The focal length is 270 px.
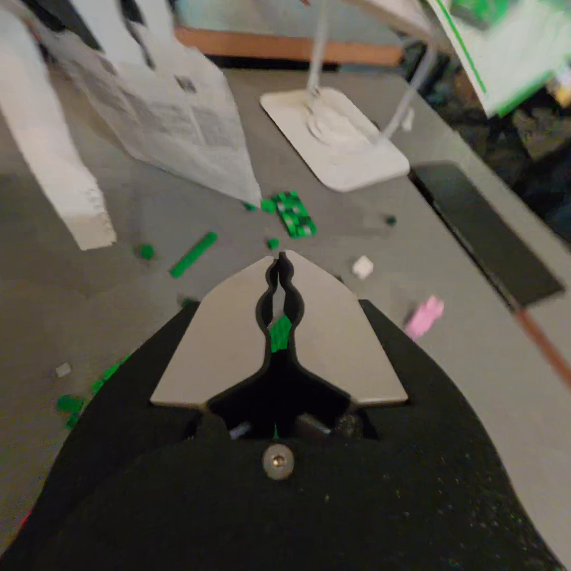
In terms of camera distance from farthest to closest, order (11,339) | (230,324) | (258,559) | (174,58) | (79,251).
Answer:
(79,251) → (11,339) → (174,58) → (230,324) → (258,559)

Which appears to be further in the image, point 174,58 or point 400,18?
point 400,18

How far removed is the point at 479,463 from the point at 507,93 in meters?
0.329

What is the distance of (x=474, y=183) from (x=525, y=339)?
260 millimetres

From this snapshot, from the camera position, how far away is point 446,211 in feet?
1.249

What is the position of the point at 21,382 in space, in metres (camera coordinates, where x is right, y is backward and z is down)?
(-0.193, -0.196, 0.070)

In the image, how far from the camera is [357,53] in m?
0.503

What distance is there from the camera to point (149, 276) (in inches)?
9.91

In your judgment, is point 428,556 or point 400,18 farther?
point 400,18

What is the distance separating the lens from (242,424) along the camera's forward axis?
0.672 feet

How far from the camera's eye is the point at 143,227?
0.899ft

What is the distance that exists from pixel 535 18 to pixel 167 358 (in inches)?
14.08

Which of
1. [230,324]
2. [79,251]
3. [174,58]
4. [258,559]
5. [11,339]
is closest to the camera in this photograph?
[258,559]

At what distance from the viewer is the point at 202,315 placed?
0.294 feet

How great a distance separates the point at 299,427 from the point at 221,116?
229 mm

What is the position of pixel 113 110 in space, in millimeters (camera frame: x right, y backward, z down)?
(-141, -213, -144)

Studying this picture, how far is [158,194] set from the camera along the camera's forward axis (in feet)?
0.976

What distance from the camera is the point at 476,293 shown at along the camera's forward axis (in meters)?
0.321

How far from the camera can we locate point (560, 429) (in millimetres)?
261

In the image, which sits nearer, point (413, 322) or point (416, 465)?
point (416, 465)

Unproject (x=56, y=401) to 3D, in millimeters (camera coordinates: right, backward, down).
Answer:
(-166, -195, 84)

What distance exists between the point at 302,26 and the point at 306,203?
390mm

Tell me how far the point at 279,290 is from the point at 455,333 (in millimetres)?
193
